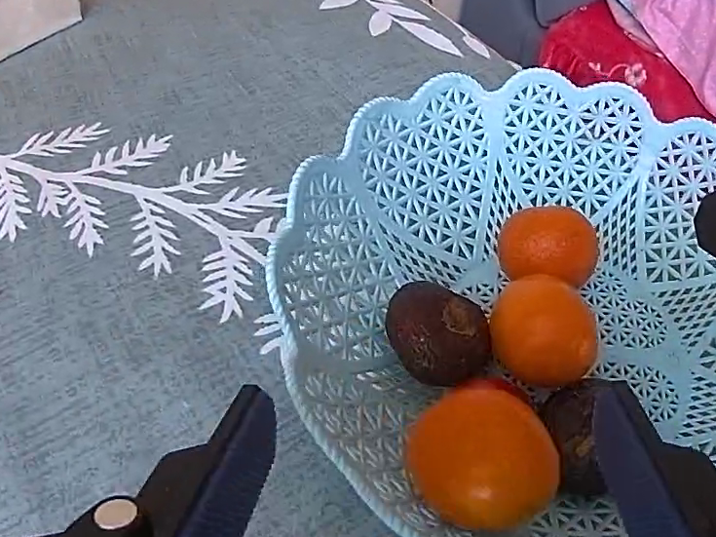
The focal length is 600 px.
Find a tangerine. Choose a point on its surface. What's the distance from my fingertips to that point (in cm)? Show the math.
Where the fingertips would meet: pixel (433, 395), depth: about 13.1 cm
Tangerine: pixel (540, 239), depth: about 21.6 cm
Forward = object depth - fingertip depth = 21.6 - 13.1 = 8.5 cm
Right of the fingertips: about 3.9 cm
Down from the fingertips: about -3.5 cm
Distance = sqrt(forward^2 + right^2 + down^2) = sqrt(8.5^2 + 3.9^2 + (-3.5)^2) = 10.0 cm
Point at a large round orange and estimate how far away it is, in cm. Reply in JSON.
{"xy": [480, 458], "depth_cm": 14.8}
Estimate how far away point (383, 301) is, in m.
0.212
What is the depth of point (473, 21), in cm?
163.5
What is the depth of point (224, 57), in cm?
32.0
